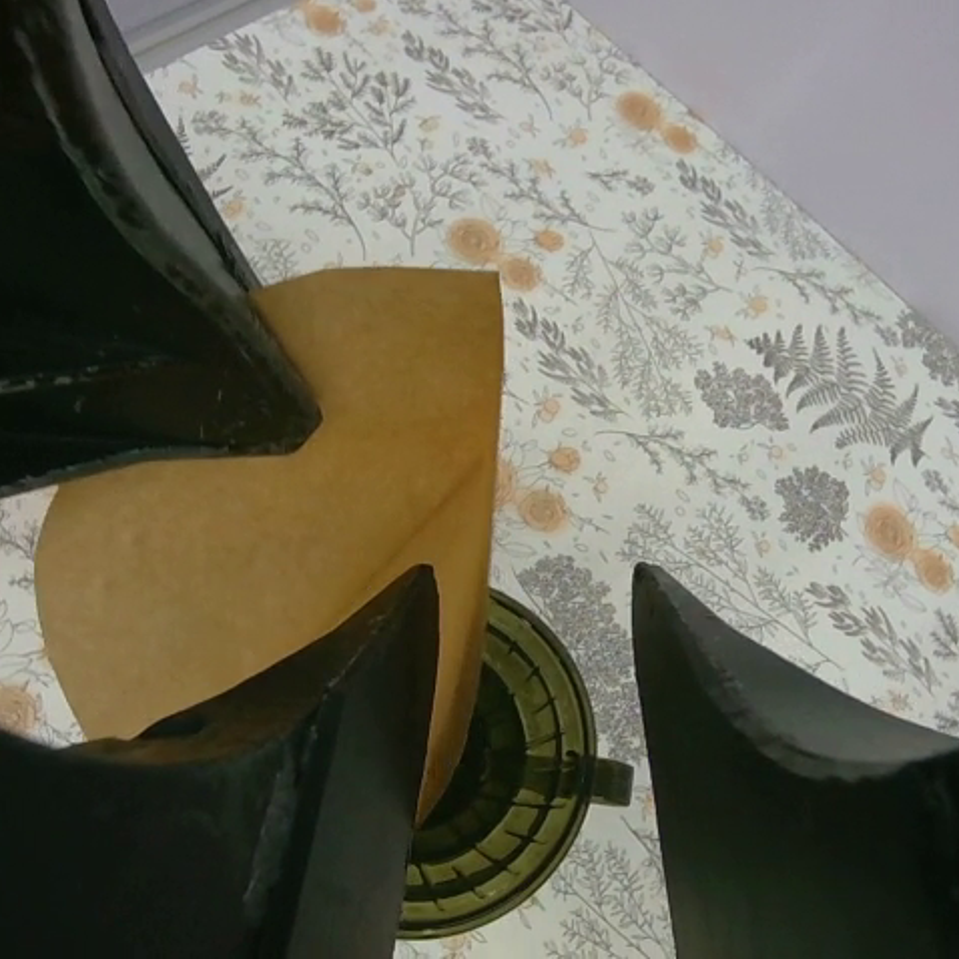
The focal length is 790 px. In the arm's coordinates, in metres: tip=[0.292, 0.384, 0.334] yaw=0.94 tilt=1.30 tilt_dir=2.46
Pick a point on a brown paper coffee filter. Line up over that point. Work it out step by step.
Brown paper coffee filter: pixel (185, 572)
Spot straight below the gripper: (423, 753)
Gap right in the image ≈ -0.065 m
Gap up in the image ≈ 0.004 m
Image right, in the arm's axes = (cos(yaw), sin(yaw)) = (cos(0.94), sin(0.94)) = (0.590, 0.808)
Image up, in the arm's axes = (-sin(yaw), cos(yaw)) = (-0.808, 0.590)
Move = gap right · image right + gap up · image up = -0.065 · (0.590, 0.808) + 0.004 · (-0.808, 0.590) = (-0.042, -0.050) m
Target = tip + move = (0.292, 0.384) + (-0.042, -0.050) = (0.250, 0.334) m
Distance to move = √((-0.042)² + (-0.050)²) = 0.065 m
Lined up before moving (within 0.02 m)? 0.065 ≥ 0.02, so no
